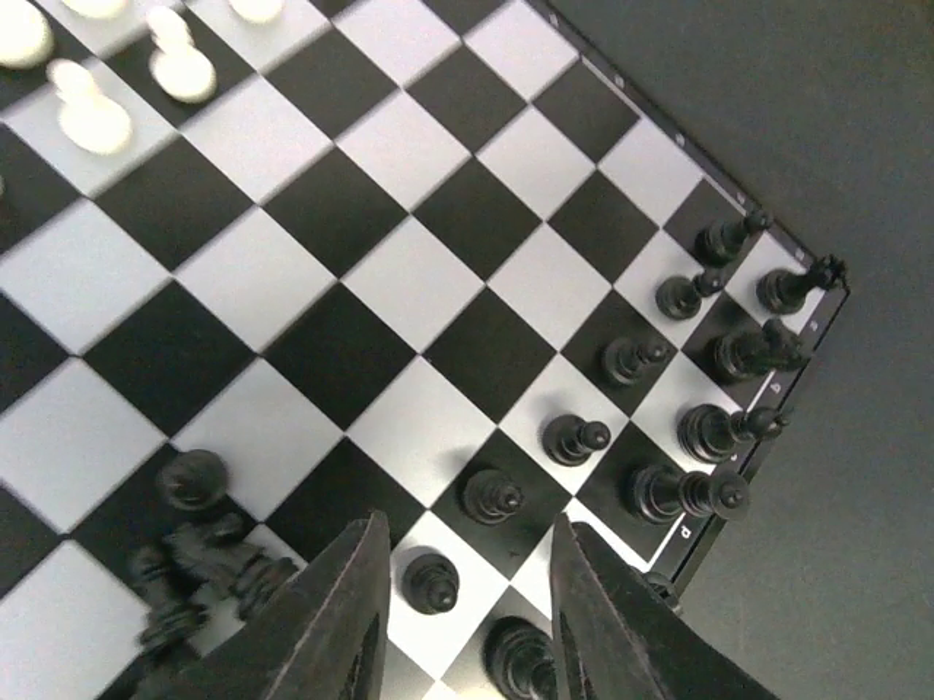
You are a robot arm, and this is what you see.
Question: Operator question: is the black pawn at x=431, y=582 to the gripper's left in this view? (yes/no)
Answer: yes

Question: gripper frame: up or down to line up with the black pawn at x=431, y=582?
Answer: down

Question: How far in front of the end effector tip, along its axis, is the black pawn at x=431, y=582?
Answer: 0.035 m

